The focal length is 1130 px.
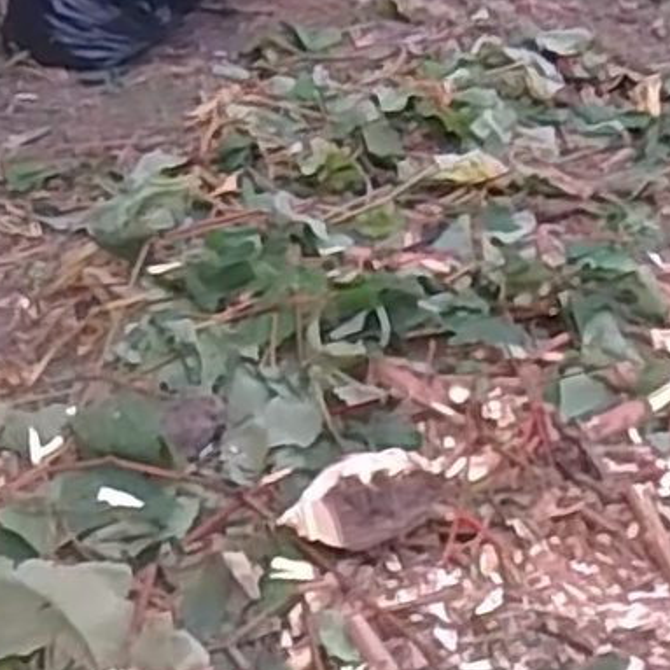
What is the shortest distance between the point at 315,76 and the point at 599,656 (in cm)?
111.1

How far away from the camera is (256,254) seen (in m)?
1.240

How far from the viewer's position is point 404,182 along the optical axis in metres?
1.491

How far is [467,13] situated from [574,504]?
131.1 cm

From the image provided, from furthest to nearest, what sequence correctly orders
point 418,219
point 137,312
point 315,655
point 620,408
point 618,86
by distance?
point 618,86 → point 418,219 → point 137,312 → point 620,408 → point 315,655

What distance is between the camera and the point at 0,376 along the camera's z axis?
112.1 cm

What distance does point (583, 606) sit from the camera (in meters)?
0.909

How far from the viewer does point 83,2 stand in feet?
5.748

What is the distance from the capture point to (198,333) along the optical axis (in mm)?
1127

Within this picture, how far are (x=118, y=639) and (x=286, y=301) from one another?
1.505ft

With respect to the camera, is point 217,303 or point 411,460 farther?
point 217,303

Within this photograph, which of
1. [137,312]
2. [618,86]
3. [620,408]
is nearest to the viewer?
[620,408]

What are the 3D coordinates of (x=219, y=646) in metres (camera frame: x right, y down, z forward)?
(-0.087, 0.233, 0.844)

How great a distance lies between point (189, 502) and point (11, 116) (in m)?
0.924

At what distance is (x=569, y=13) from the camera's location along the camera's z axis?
2.126 metres

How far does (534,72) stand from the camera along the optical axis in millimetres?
1779

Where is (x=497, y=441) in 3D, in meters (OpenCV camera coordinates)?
(0.144, 0.095, 1.025)

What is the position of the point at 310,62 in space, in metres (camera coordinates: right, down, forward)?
(-0.041, -0.443, 1.844)

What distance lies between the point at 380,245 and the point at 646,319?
315 mm

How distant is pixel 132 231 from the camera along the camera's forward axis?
1383 millimetres

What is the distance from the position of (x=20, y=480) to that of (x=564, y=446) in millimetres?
473

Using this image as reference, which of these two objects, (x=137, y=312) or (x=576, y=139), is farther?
(x=576, y=139)

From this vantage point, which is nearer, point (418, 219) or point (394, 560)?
point (394, 560)
